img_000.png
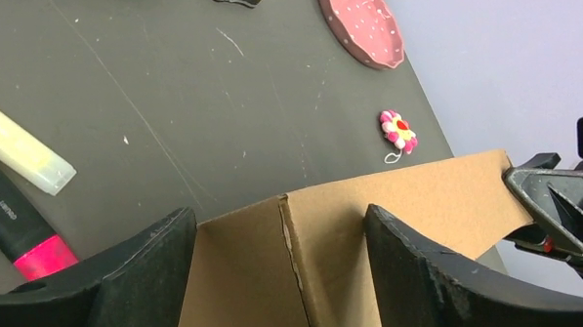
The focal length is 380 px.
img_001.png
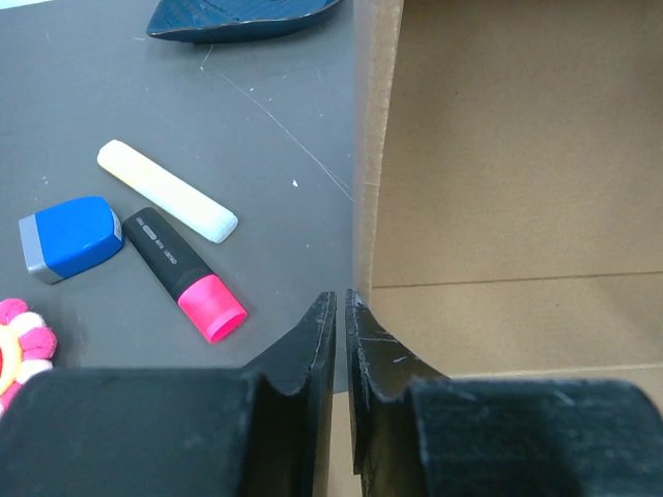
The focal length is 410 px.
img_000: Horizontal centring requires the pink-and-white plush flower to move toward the left.
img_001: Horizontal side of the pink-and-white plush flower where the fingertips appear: right
